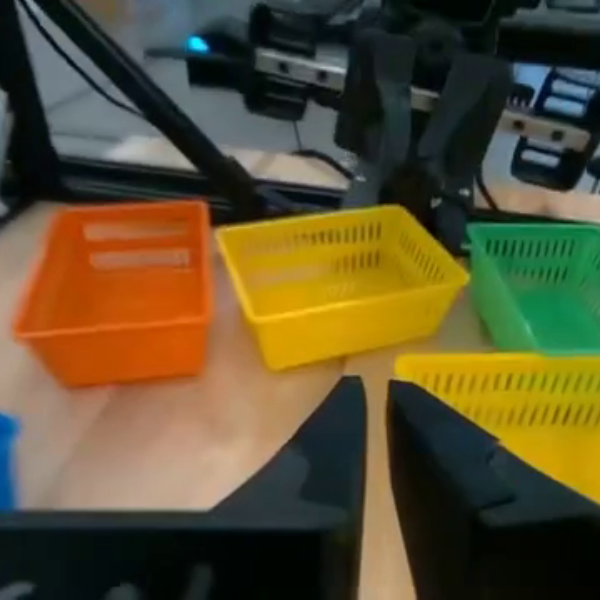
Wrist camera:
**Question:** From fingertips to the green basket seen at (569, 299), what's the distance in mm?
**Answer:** 384 mm

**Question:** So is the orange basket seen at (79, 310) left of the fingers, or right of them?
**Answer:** left

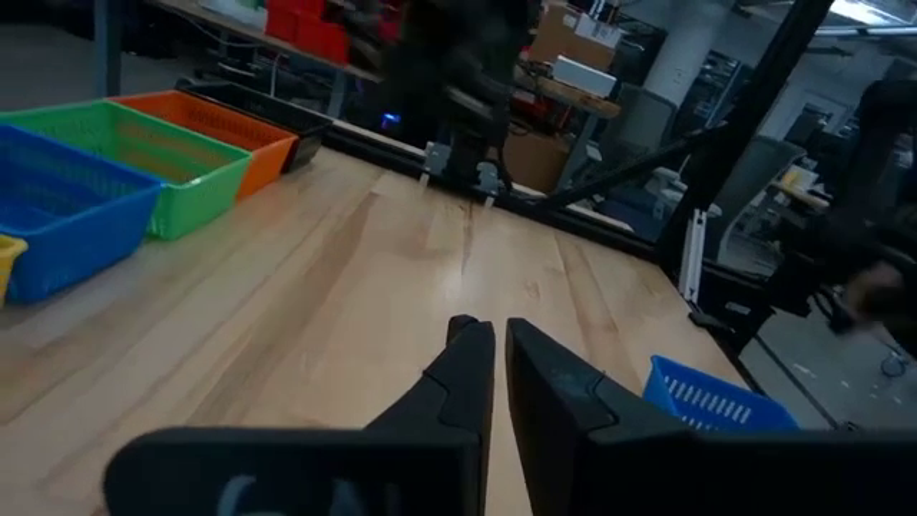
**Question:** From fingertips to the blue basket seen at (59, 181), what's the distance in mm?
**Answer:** 414 mm

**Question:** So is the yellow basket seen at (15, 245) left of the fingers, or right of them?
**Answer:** left

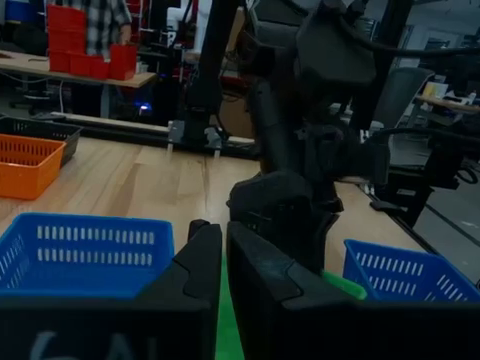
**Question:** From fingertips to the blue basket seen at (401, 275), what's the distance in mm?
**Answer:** 356 mm

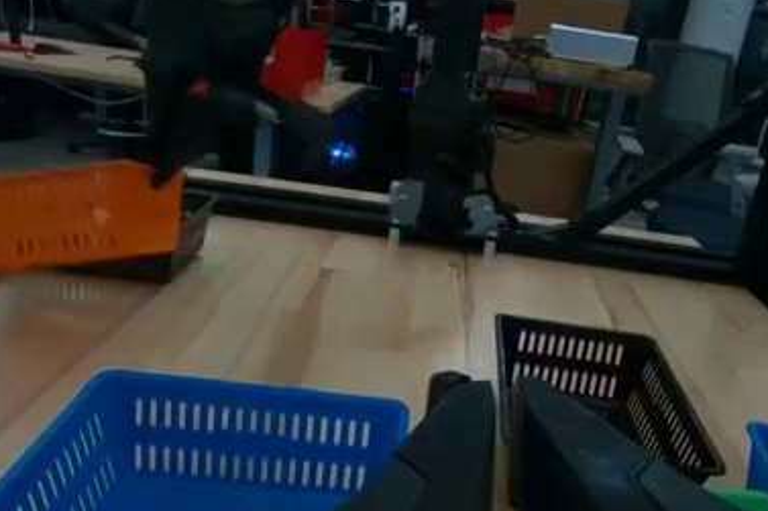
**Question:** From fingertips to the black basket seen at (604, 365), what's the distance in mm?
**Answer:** 378 mm

